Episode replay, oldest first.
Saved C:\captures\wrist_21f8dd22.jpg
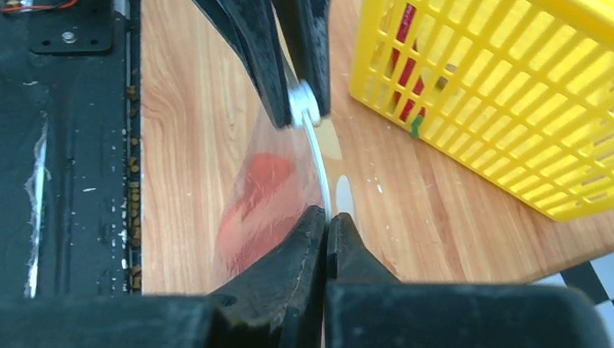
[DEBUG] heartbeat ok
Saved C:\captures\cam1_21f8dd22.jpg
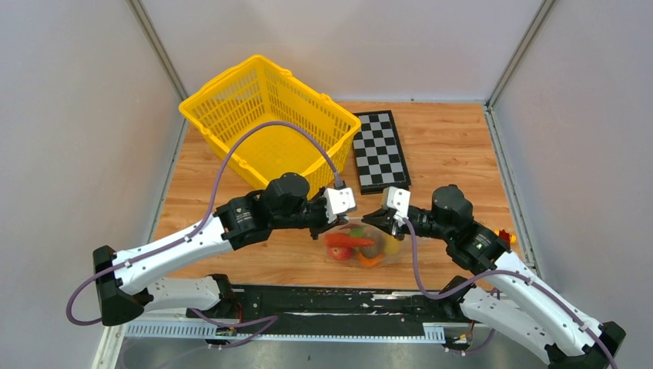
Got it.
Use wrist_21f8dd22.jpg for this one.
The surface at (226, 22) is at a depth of 15.0 cm.
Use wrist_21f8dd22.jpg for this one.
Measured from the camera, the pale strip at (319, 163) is 15.4 cm away.
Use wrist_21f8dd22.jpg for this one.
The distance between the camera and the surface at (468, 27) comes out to 28.6 cm.
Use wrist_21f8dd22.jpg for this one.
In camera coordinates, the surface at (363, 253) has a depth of 10.4 cm.
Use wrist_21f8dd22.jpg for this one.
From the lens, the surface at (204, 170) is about 39.9 cm away.
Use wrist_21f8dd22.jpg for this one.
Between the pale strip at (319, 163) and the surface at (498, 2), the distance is 18.2 cm.
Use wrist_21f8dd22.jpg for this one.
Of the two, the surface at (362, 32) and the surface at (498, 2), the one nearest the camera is the surface at (498, 2).
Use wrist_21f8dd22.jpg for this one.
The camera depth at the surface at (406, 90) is 38.0 cm.
